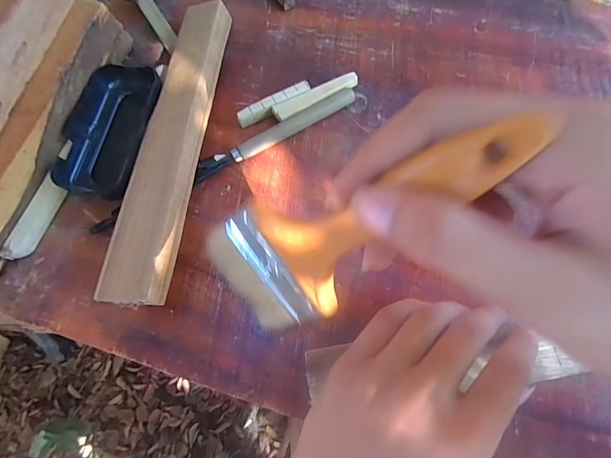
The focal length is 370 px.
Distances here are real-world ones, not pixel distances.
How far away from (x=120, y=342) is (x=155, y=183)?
107mm

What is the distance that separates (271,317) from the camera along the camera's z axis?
0.23 metres

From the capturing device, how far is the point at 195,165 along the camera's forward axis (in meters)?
0.27

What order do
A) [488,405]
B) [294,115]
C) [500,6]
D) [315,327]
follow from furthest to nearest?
[500,6] → [294,115] → [315,327] → [488,405]

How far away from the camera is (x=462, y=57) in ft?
1.01

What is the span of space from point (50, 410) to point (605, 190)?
1367 mm

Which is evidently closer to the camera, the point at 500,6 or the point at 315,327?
the point at 315,327

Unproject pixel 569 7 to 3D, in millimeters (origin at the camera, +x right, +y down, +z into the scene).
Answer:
(242, -203, 321)

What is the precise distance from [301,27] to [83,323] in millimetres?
297

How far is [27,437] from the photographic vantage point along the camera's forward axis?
105.9 cm

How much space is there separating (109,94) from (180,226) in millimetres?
143

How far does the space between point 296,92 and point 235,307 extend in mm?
171

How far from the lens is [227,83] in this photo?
1.007 ft

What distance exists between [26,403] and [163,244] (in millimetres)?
1204

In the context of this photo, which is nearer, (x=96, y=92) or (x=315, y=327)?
(x=315, y=327)

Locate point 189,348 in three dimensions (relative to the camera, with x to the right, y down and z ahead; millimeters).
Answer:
(-76, 77, 244)

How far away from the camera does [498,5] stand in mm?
325

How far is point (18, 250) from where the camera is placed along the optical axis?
0.26 m

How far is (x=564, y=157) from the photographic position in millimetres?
99

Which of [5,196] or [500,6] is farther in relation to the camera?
[500,6]

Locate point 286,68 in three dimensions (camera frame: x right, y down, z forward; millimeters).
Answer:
(-17, -142, 316)

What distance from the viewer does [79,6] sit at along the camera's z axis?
290mm

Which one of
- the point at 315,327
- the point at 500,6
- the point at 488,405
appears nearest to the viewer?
the point at 488,405
